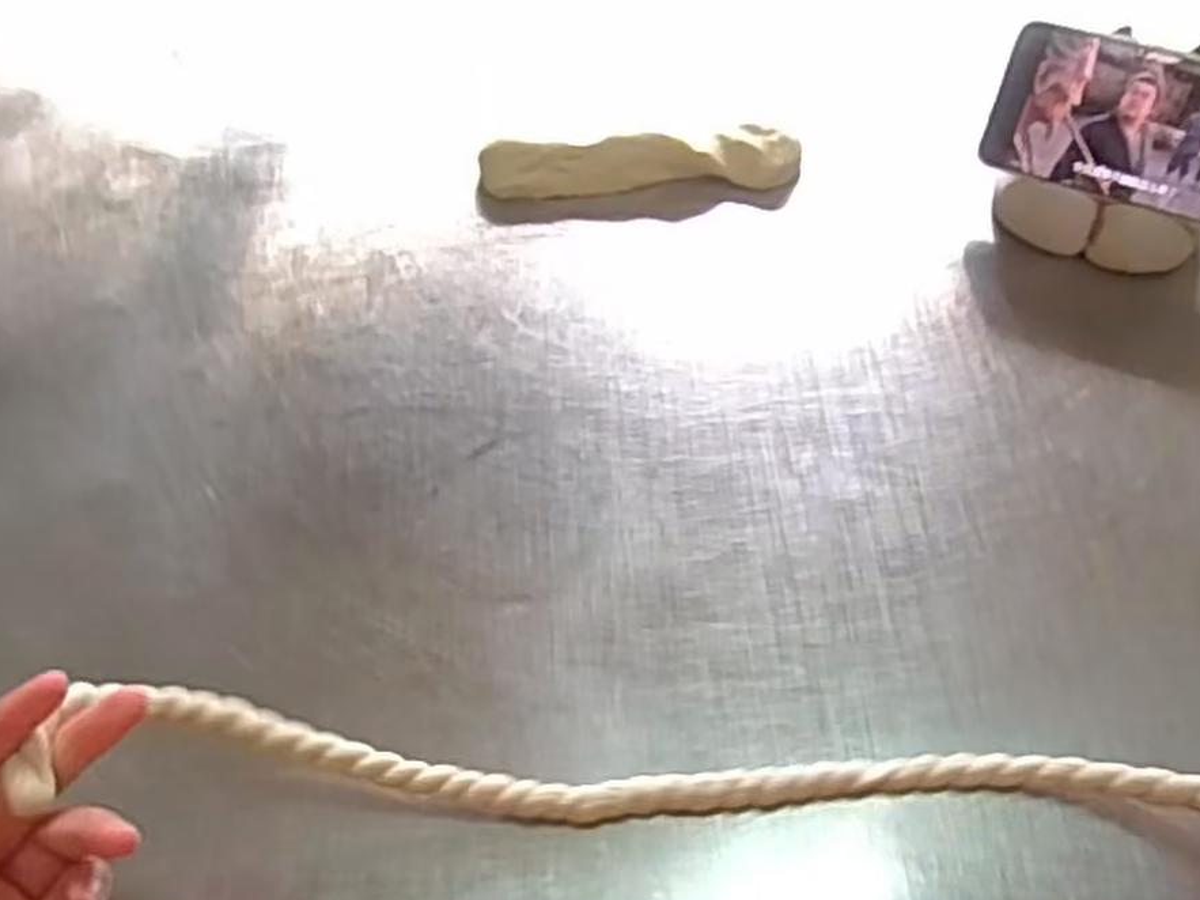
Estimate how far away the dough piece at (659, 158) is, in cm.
57.4
